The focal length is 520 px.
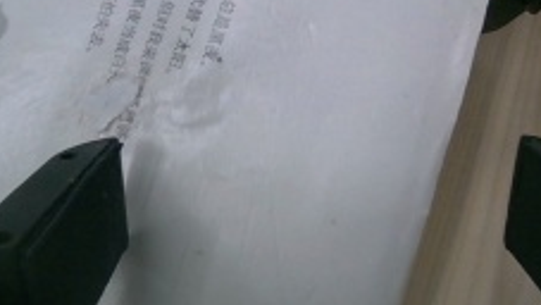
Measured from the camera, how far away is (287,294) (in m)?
0.089

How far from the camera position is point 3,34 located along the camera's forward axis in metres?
0.119

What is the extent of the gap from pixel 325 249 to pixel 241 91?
3.7cm

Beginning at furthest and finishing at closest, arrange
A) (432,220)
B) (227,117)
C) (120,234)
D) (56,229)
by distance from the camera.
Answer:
(432,220) → (227,117) → (120,234) → (56,229)

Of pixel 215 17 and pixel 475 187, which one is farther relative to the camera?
pixel 475 187

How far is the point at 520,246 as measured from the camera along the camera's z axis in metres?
0.090

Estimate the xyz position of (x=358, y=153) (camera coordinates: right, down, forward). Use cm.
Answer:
(1.8, 0.0, 10.5)

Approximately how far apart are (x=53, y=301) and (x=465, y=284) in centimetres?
11.9

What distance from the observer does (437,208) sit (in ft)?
0.520

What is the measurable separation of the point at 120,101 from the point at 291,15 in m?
0.042

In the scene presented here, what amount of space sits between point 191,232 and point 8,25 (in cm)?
7.0

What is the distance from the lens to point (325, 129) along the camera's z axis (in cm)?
10.7

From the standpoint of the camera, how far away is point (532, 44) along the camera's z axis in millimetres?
181

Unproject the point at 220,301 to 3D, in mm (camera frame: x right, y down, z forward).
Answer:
(-9, 25, 89)

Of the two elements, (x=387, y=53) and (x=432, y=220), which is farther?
(x=432, y=220)

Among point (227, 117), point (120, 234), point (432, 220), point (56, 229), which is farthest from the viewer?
point (432, 220)

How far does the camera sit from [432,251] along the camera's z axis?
0.503ft

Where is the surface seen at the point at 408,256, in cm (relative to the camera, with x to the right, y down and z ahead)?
(2.6, 1.9, 9.8)

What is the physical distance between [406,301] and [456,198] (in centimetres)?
3.5

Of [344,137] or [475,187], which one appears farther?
[475,187]

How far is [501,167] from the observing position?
164mm

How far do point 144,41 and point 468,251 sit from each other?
0.357 feet

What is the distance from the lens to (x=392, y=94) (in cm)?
10.6
